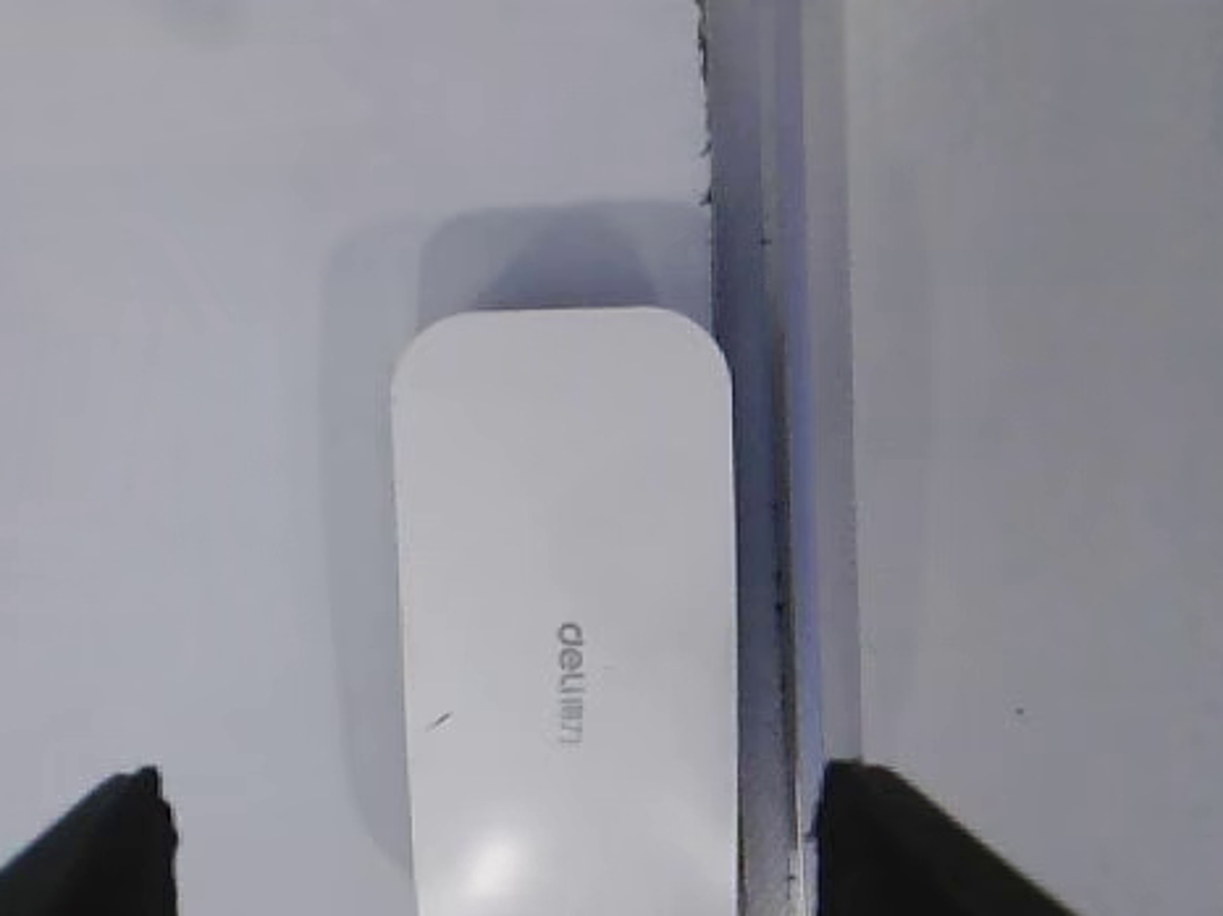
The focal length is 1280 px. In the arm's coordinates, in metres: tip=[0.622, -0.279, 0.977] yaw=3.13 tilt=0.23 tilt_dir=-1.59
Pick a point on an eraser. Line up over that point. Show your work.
Eraser: at (565, 657)
Where the gripper would land: (478, 593)
Error right in the image ≈ 0.015 m
Error up in the image ≈ -0.012 m
Image right, in the arm's axes = (cos(yaw), sin(yaw)) = (cos(3.13), sin(3.13)) = (-1.000, 0.012)
Image up, in the arm's axes = (-sin(yaw), cos(yaw)) = (-0.012, -1.000)
Move = error right × image right + error up × image up = 0.015 × (-1.000, 0.012) + (-0.012) × (-0.012, -1.000) = (-0.015, 0.012) m
Goal = tip + move = (0.622, -0.279) + (-0.015, 0.012) = (0.607, -0.267) m
Length of the move = √((-0.015)² + 0.012²) = 0.019 m
Lined up before the move (within 0.02 m)? 0.019 < 0.02, so yes
